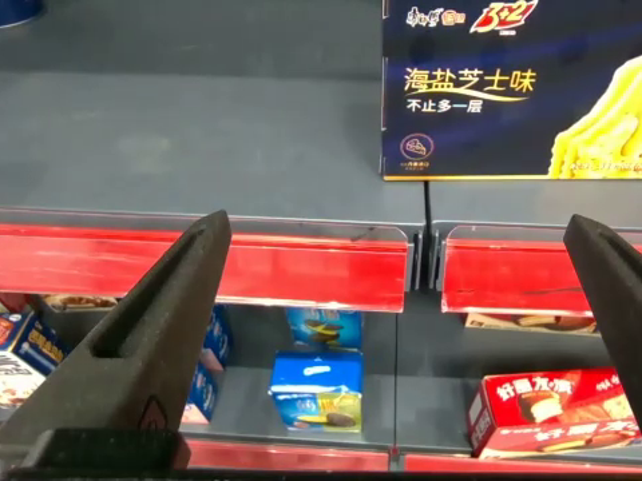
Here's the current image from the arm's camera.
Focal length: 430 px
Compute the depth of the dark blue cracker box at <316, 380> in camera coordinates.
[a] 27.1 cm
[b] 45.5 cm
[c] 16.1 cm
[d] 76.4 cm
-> b
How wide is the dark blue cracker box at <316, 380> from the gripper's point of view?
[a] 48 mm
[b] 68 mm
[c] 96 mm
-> c
